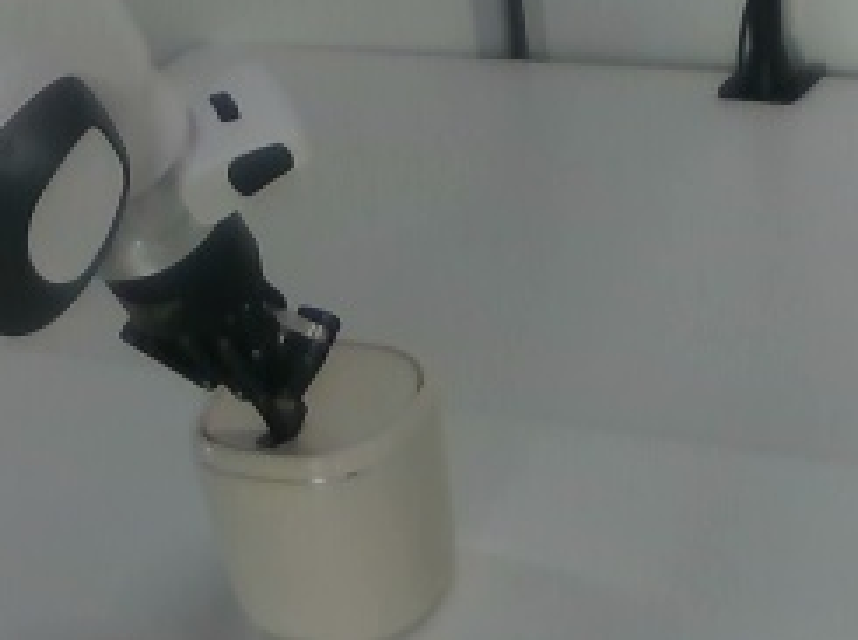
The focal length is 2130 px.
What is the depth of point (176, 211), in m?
0.985
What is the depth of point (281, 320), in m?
1.074
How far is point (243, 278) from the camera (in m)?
1.047
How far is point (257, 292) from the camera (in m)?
1.059
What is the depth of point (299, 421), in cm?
115.6
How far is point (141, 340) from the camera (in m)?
1.125
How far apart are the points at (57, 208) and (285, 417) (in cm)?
28.8
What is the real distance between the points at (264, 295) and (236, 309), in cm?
2.0
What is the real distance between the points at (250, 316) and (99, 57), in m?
0.184
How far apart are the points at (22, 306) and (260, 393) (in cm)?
25.3
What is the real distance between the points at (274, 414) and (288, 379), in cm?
4.8
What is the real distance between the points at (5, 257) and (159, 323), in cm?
18.0
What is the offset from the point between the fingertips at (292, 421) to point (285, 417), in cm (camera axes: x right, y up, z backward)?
-0.2, 0.1, 2.0
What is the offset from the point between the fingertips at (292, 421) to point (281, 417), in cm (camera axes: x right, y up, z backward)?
-0.4, 0.1, 2.4
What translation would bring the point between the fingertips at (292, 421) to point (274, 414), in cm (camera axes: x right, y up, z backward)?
-0.7, 0.3, 2.6
